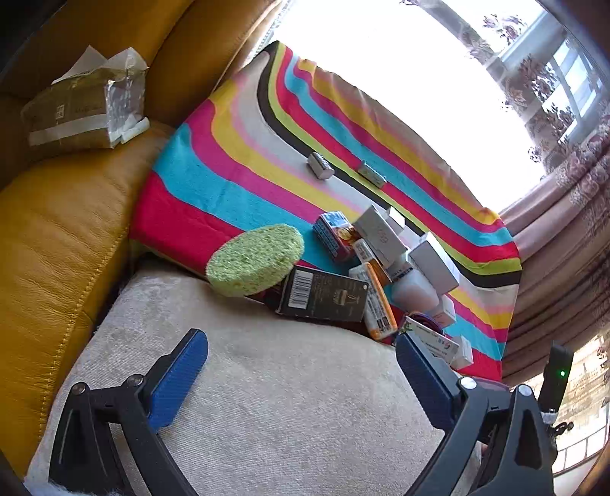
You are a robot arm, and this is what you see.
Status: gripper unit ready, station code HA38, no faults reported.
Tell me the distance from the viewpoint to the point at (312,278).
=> About 18.1 cm
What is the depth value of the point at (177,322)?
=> About 13.9 cm
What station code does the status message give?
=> HA38
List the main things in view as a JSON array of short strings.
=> ["green sponge", "small boxes", "striped cloth", "yellow-brown leather seat", "grey cushioned seat", "parcel with clear tape", "curtains", "window", "gripper"]
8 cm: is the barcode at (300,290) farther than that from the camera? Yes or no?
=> Yes
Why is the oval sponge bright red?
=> It isn't red; it's light green.
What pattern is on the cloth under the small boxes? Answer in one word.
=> Striped
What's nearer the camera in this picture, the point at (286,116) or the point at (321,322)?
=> The point at (321,322)
